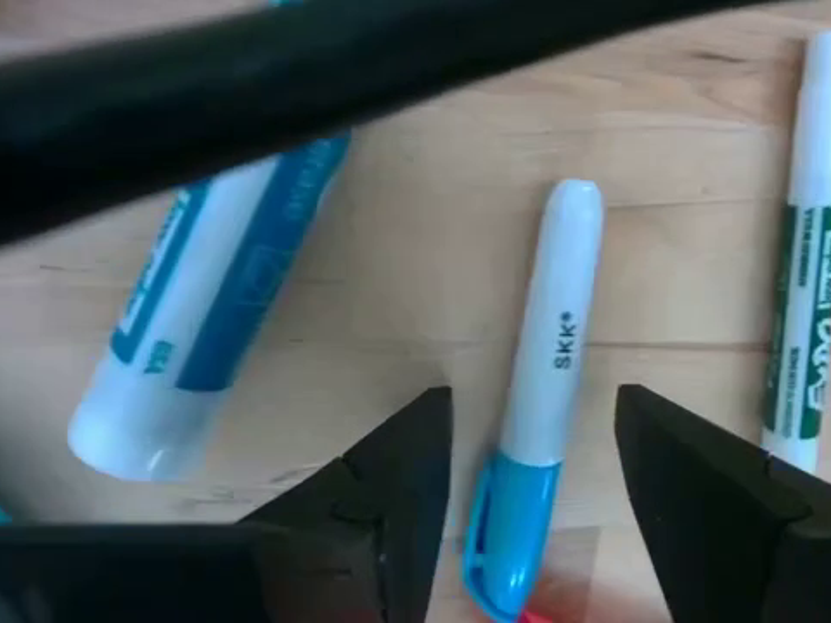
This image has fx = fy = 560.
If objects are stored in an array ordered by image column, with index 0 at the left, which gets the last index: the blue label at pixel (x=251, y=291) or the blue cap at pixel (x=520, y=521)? The blue cap.
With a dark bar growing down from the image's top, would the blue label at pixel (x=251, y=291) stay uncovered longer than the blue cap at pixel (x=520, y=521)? No.
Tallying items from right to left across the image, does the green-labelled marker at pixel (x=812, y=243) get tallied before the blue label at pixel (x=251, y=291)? Yes.
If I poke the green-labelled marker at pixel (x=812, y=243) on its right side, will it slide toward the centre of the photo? Yes.
